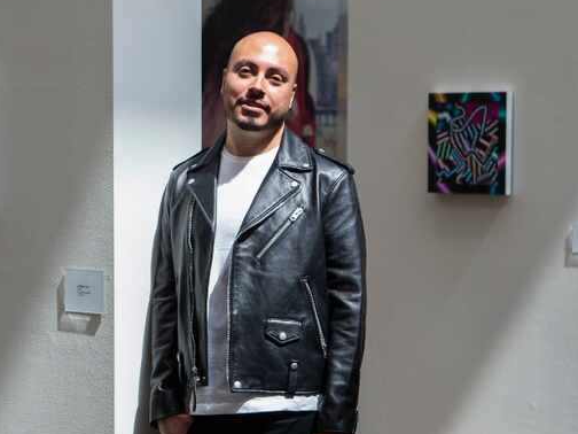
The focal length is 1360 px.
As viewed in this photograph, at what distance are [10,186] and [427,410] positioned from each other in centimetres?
367

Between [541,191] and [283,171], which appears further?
[541,191]

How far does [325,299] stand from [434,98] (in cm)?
345

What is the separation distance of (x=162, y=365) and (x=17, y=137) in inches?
35.1

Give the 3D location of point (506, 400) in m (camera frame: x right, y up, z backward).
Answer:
(1.14, -0.96, -7.09)

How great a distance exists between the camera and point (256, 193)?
378 centimetres

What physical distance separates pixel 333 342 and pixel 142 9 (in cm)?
114

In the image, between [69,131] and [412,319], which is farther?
[412,319]

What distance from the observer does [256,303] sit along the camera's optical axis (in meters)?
3.70

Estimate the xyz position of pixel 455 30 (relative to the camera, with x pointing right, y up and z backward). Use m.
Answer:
(0.87, 0.97, -7.07)

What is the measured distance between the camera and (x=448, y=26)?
7.10 m

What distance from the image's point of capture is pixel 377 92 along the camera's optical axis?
7.37 m

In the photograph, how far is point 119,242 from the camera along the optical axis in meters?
3.98

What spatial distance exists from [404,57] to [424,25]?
0.21 meters

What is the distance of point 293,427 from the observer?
3.75 meters

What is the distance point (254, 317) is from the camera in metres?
3.70

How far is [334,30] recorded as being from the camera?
36.5 feet

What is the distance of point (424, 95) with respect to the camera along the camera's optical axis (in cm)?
718

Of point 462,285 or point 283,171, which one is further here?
point 462,285

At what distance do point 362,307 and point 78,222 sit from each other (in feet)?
2.96

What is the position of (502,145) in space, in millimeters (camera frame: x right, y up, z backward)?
(1081, 362, -6842)
